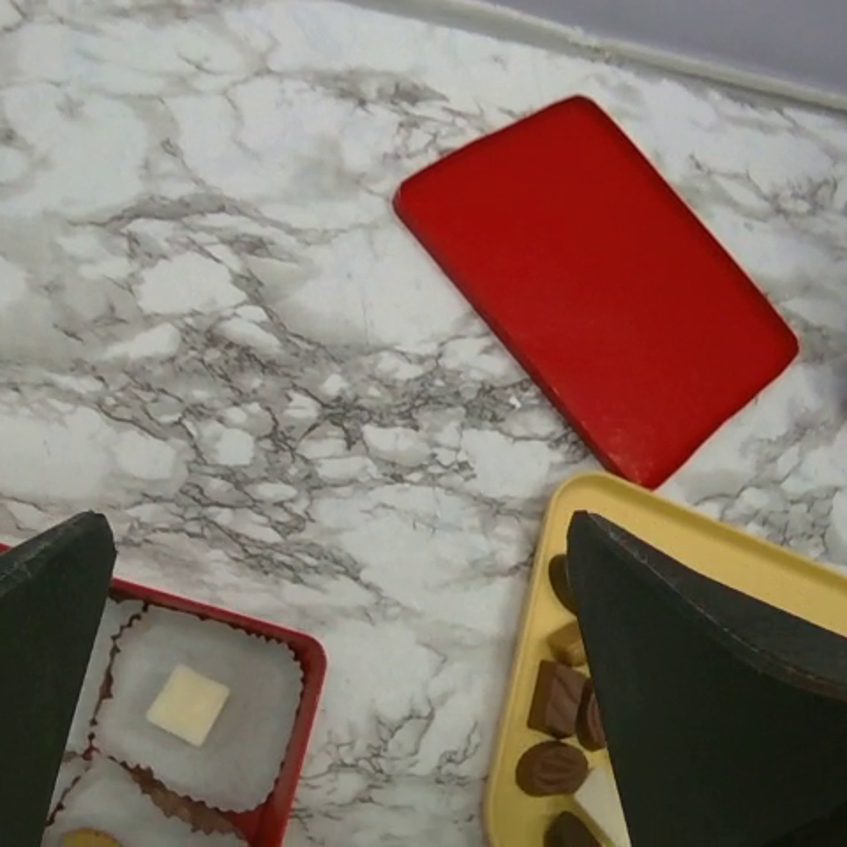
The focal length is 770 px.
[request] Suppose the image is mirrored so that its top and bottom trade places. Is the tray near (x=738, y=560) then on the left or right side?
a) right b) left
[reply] a)
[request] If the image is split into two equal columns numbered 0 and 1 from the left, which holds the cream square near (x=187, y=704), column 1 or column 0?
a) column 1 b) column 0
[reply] b)
